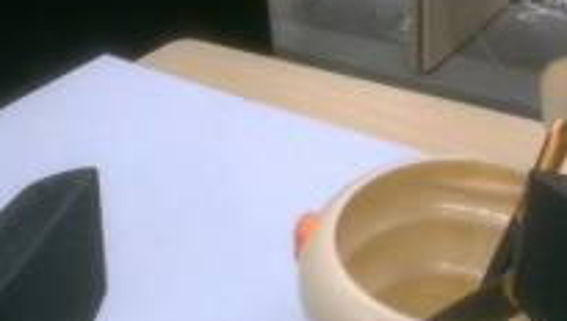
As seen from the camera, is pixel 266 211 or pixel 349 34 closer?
pixel 266 211

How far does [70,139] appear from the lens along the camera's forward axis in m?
0.466

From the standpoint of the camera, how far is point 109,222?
37.7cm

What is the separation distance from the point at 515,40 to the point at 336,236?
185.5 centimetres

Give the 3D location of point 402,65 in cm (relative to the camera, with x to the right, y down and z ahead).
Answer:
(36.0, -29.2, 185.9)

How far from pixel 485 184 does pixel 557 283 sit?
0.471ft

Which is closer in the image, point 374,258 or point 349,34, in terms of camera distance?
point 374,258

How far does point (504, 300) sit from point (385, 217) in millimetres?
60

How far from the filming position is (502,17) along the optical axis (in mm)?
2009

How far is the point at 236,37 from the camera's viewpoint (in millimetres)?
1448

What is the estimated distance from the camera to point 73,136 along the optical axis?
1.535 ft

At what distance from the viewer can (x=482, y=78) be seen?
5.648 feet

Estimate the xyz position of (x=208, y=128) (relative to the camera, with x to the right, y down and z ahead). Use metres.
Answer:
(-0.057, -0.024, 0.455)

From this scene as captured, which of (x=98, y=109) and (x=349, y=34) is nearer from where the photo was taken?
(x=98, y=109)

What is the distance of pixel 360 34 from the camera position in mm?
2083

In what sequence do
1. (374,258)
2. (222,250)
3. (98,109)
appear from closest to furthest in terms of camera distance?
(374,258) → (222,250) → (98,109)

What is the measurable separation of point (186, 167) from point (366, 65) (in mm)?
1549

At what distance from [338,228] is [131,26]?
4.322ft

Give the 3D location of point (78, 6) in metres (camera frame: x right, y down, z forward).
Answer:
(-0.452, -0.339, 1.305)

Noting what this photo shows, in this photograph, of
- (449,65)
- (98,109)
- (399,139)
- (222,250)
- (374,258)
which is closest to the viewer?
(374,258)

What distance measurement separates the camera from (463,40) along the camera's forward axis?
183.5cm

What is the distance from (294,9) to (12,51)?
1325 mm

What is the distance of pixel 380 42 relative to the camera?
202.0 centimetres
